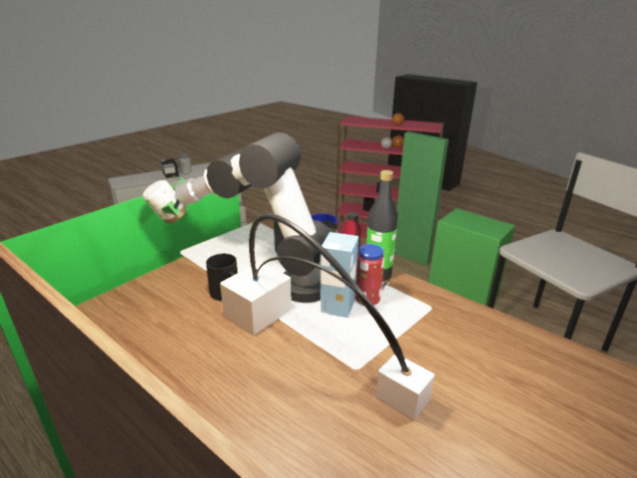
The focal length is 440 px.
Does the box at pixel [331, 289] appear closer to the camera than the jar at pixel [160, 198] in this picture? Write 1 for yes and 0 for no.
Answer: 1
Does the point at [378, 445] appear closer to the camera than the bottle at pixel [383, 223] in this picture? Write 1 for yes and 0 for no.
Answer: 1
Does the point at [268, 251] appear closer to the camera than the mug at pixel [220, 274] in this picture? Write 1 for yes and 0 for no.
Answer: 0
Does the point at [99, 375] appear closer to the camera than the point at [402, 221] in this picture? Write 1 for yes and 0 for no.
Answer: 1
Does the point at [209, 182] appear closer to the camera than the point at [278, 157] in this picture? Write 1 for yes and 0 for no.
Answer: 0
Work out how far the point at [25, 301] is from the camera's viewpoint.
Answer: 32.7 inches.
